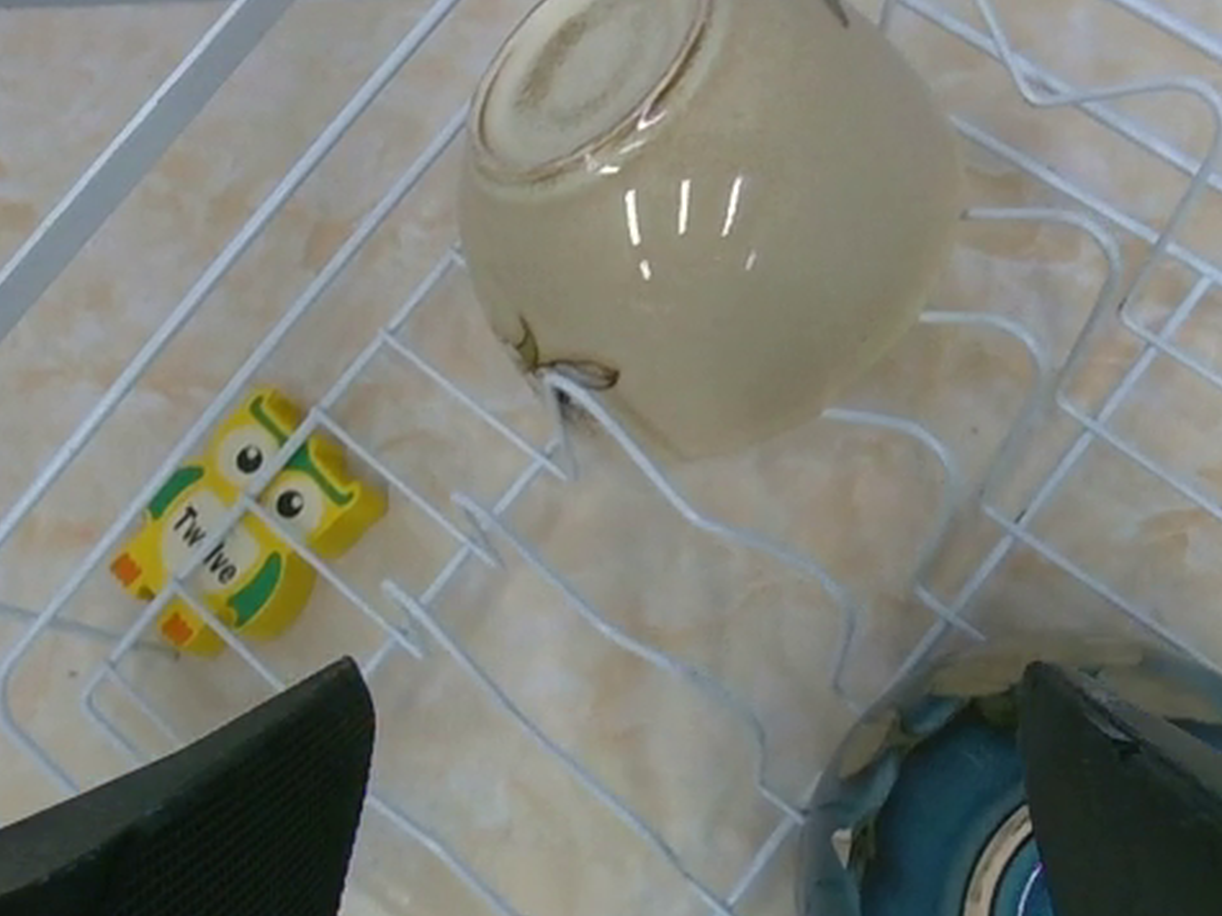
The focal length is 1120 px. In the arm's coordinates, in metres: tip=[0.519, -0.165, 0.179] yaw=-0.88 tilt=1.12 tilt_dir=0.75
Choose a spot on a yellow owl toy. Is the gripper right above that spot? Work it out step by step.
Yellow owl toy: at (250, 531)
Spot straight below the gripper: (766, 763)
Offset right in the picture ≈ -0.143 m
Offset up in the picture ≈ 0.064 m
Picture right, in the arm's axes = (cos(yaw), sin(yaw)) = (cos(-0.88), sin(-0.88)) = (0.637, -0.771)
Picture up, in the arm's axes = (-sin(yaw), cos(yaw)) = (0.771, 0.637)
Move = offset right · picture right + offset up · picture up = -0.143 · (0.637, -0.771) + 0.064 · (0.771, 0.637) = (-0.042, 0.151) m
New position = tip + move = (0.519, -0.165) + (-0.042, 0.151) = (0.477, -0.014) m
Distance to move = √((-0.042)² + 0.151²) = 0.157 m
Lined up (within 0.02 m)? 0.157 ≥ 0.02, so no
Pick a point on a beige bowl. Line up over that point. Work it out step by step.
Beige bowl: at (706, 176)
Spot straight below the gripper: (766, 763)
Offset right in the picture ≈ -0.002 m
Offset up in the picture ≈ 0.101 m
Picture right, in the arm's axes = (cos(yaw), sin(yaw)) = (cos(-0.88), sin(-0.88)) = (0.637, -0.771)
Picture up, in the arm's axes = (-sin(yaw), cos(yaw)) = (0.771, 0.637)
Move = offset right · picture right + offset up · picture up = -0.002 · (0.637, -0.771) + 0.101 · (0.771, 0.637) = (0.077, 0.066) m
New position = tip + move = (0.519, -0.165) + (0.077, 0.066) = (0.596, -0.099) m
Distance to move = √(0.077² + 0.066²) = 0.101 m
Lined up before moving (within 0.02 m)? 0.101 ≥ 0.02, so no
